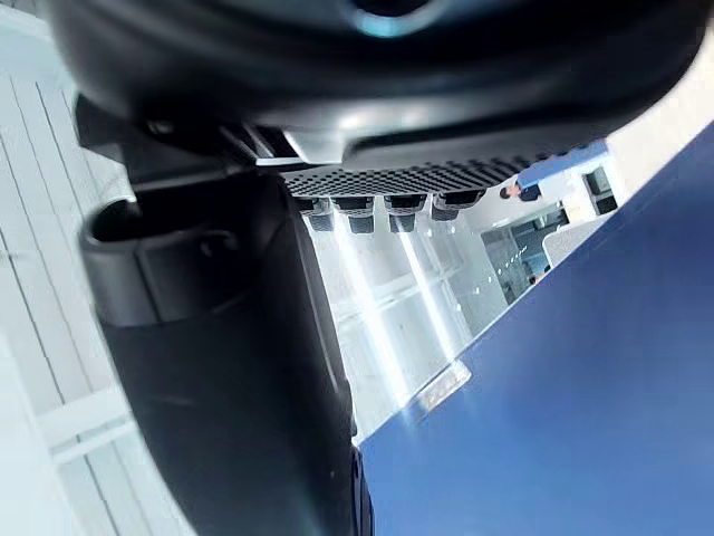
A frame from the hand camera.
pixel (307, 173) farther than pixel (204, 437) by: 2.6 cm
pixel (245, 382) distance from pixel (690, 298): 18.1 cm
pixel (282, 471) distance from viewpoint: 5.5 cm
